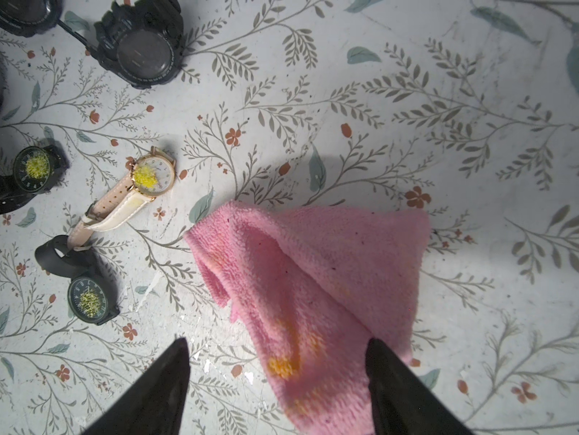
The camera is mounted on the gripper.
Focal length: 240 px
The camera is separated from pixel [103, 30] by 5.9 in.
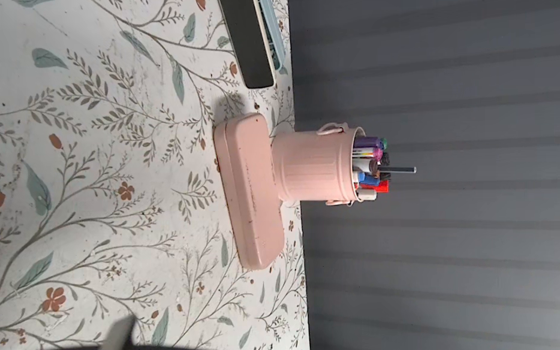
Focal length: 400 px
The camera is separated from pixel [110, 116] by 12.7 in.
